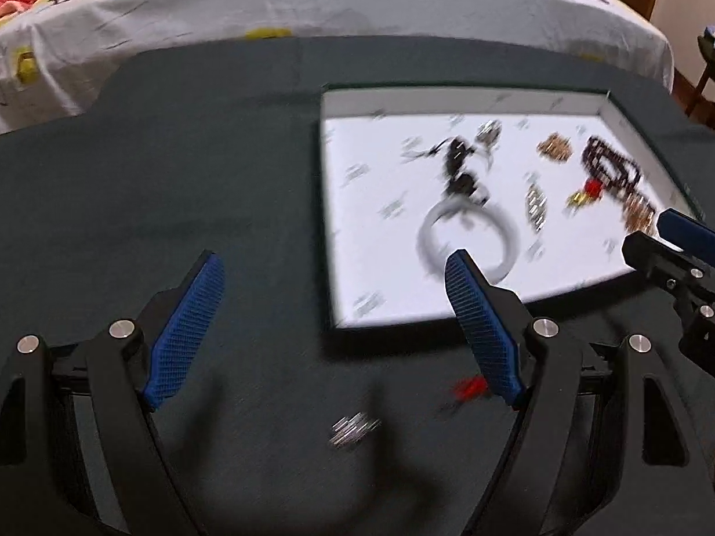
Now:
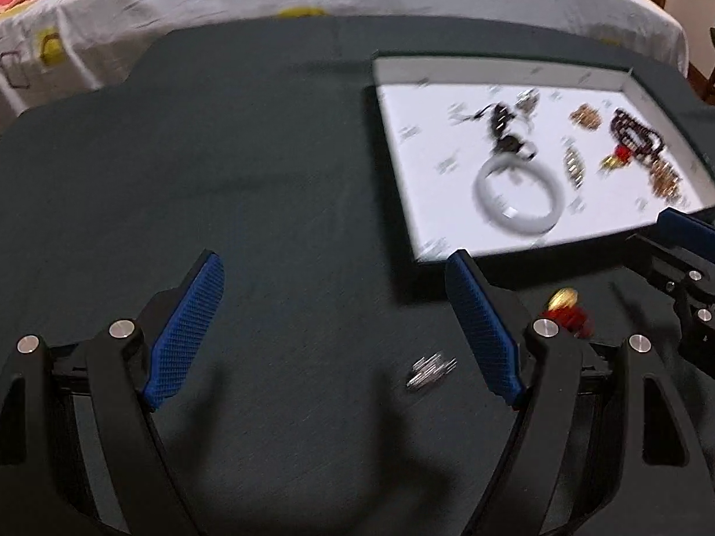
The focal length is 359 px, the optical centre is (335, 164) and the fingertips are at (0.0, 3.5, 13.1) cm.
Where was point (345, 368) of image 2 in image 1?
[274, 419]
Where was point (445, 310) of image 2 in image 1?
[373, 368]
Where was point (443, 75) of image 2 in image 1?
[400, 106]
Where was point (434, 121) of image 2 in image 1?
[384, 159]
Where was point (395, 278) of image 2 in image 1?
[324, 333]
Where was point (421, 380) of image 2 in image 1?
[341, 440]
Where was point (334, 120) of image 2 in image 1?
[279, 159]
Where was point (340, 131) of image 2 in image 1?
[283, 172]
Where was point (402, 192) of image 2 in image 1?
[332, 245]
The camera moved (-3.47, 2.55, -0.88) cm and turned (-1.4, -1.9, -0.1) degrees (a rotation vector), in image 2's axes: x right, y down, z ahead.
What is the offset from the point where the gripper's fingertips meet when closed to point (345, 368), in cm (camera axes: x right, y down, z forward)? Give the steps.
In image 1: (274, 419)
Lens distortion: too large to triangulate
Estimated depth ≈ 16.2 cm
Right of the camera ≈ 0.5 cm
Down from the camera ≈ 10.5 cm
From the fingertips = (right, down, depth) - fingertips = (0.5, 10.5, 16.2) - (0.0, 3.5, 13.1) = (0.5, 7.0, 3.1) cm
Between the fingers? no
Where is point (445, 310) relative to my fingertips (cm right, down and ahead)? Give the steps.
In image 1: (373, 368)
Lens distortion: too large to triangulate
Estimated depth ≈ 18.3 cm
Right of the camera ≈ 6.1 cm
Down from the camera ≈ 8.2 cm
From the fingertips = (right, down, depth) - fingertips = (6.1, 8.2, 18.3) - (0.0, 3.5, 13.1) = (6.1, 4.7, 5.2) cm
Between the fingers? no
